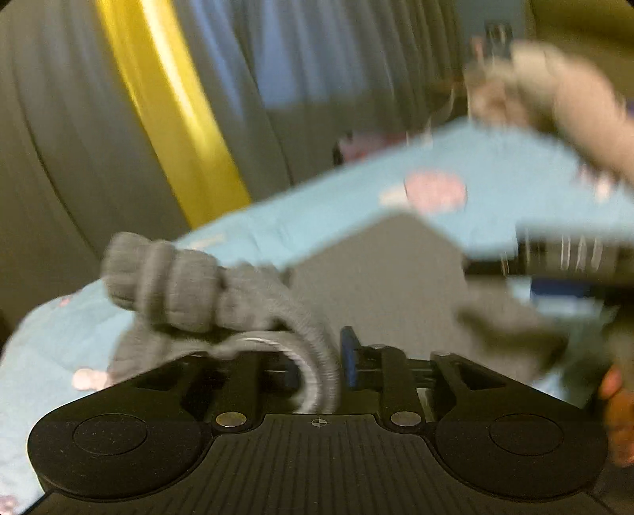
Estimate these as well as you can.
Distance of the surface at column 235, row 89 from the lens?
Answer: 99.9 centimeters.
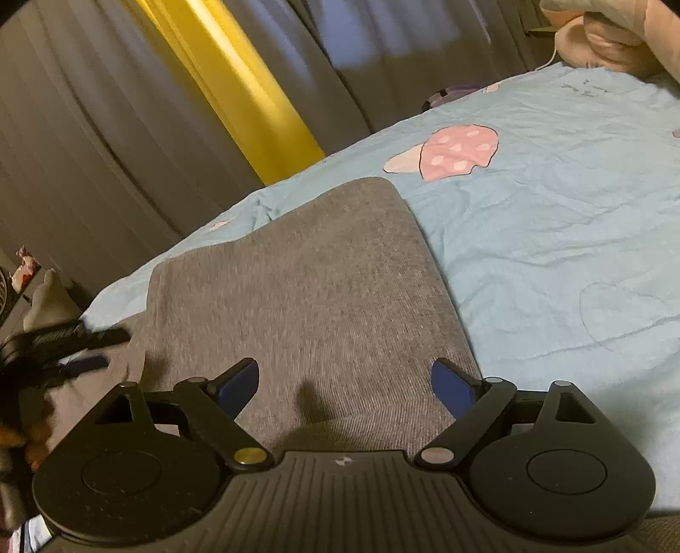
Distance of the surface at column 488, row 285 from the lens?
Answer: 19.6 centimeters.
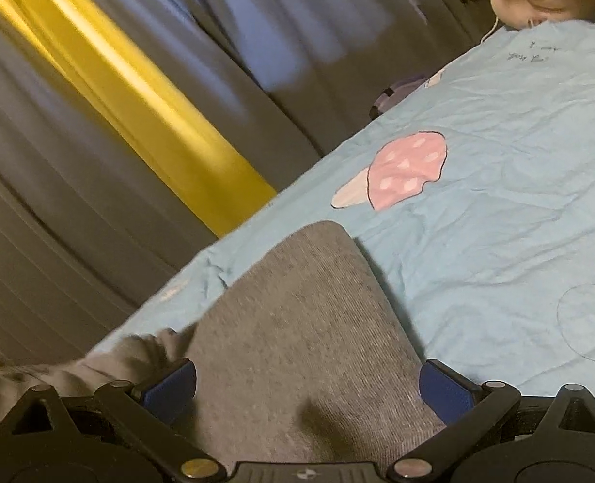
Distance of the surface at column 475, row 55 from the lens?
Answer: 49.3 centimeters.
